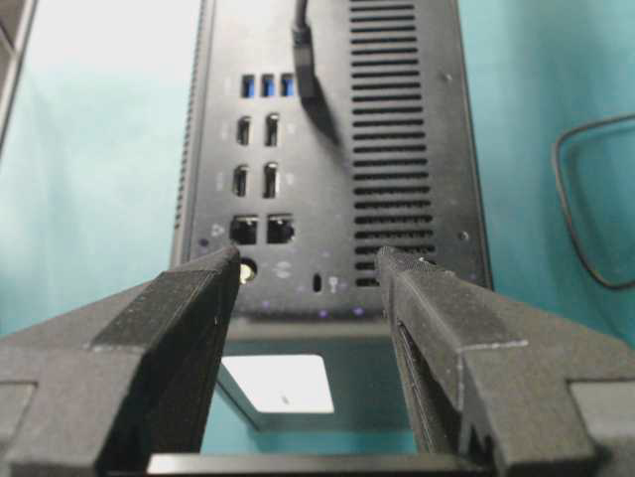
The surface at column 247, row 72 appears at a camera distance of 277 mm.
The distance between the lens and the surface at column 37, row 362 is 83 mm.
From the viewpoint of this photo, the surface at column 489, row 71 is 504 mm away.
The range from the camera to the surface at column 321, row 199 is 247 mm.
